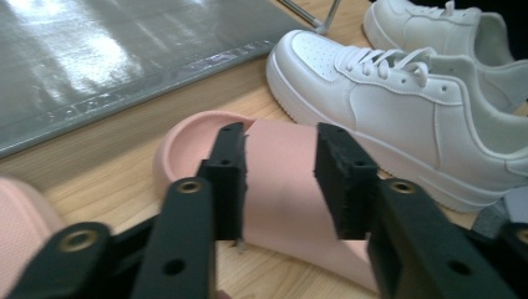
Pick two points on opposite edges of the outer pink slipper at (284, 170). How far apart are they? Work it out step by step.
Physical size: about 9.3 cm
Opposite edges: (256, 245), (302, 126)
Size in pixels = sqrt((302 - 256)^2 + (245 - 126)^2) = 128 px
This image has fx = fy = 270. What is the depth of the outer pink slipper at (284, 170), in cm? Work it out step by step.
Depth = focal length * physical size / size in pixels = 270 * 9.3 / 128 = 19.6 cm
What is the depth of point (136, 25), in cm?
33.1
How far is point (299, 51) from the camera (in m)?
0.281
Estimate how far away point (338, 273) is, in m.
0.201
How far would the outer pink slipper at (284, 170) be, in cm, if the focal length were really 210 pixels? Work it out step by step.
Depth = focal length * physical size / size in pixels = 210 * 9.3 / 128 = 15.3 cm
